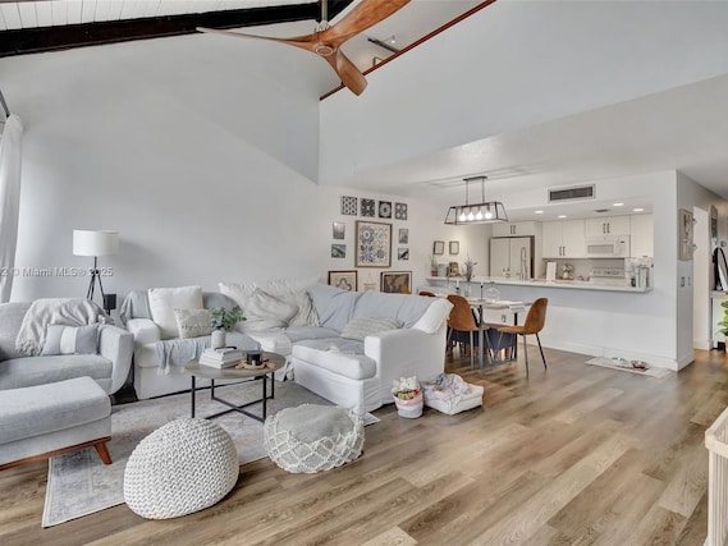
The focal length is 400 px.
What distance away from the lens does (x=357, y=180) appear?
556cm

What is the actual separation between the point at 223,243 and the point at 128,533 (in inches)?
139

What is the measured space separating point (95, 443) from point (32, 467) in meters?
0.44

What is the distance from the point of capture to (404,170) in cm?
486

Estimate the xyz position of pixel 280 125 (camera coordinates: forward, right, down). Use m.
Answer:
(5.39, -1.12, -1.98)

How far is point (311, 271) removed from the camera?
5786 millimetres

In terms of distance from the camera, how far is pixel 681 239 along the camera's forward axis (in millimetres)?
4787

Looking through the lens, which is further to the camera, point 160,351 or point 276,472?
point 160,351

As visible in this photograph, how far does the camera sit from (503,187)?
5.84m

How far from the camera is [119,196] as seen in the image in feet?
13.9

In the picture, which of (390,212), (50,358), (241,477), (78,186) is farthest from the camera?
(390,212)

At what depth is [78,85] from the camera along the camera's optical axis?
396 centimetres

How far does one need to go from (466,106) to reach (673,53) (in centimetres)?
151

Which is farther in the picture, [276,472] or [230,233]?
[230,233]

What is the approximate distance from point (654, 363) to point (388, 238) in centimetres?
393

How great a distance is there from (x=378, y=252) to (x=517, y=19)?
12.6 ft

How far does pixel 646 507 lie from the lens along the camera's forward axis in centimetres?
209

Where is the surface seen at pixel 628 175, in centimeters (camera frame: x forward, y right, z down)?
(506, 329, -121)

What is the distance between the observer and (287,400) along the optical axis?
354 cm

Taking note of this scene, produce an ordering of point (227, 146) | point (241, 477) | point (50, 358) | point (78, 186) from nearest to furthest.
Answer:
point (241, 477)
point (50, 358)
point (78, 186)
point (227, 146)

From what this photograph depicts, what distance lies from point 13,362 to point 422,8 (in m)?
5.52

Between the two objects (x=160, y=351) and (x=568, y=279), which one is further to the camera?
(x=568, y=279)

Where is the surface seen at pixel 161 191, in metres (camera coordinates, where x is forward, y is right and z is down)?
(4.47, -2.26, -0.92)
